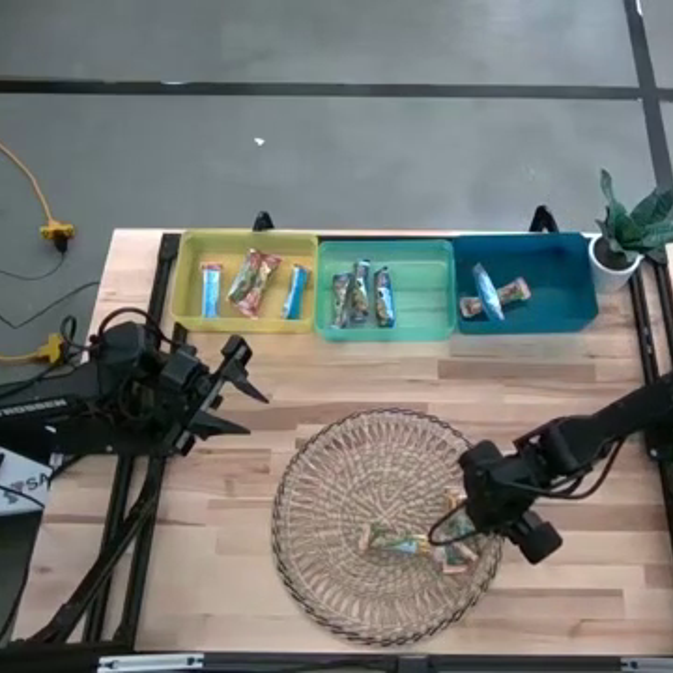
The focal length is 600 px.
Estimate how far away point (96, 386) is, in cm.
84.8
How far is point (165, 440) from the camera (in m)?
0.79
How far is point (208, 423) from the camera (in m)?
0.81
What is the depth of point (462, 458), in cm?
90.4
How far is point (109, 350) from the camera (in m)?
0.79
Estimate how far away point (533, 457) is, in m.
0.77
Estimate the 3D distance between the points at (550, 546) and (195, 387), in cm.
54.7
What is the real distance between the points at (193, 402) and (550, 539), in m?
0.54
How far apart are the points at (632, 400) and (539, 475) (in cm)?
15.0
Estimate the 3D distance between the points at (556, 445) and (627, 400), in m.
0.10
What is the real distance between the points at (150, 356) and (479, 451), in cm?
49.5
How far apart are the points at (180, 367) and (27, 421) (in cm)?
28.5
